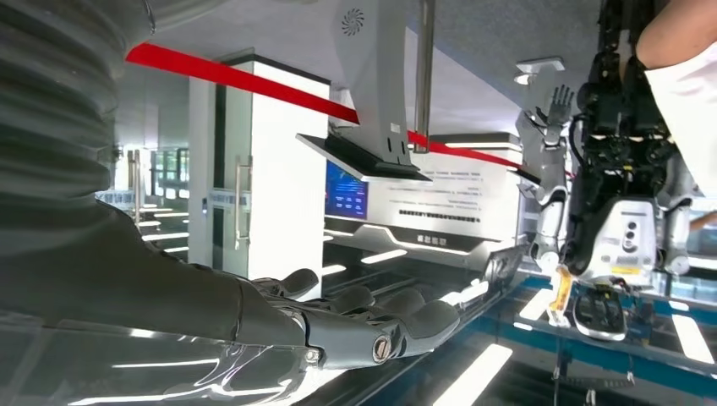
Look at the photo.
From the viewpoint of this photo, the point at (x=597, y=107) is 1.58 m away.
A straight line from the point at (x=380, y=90) to the point at (x=495, y=196) would be 6.66 m long.
The estimated depth of the point at (x=495, y=196) from the camera is 7.28 m.
The point at (x=672, y=230) is at a depth of 1.57 m.
The picture puts the point at (x=599, y=255) at a depth of 1.53 m.
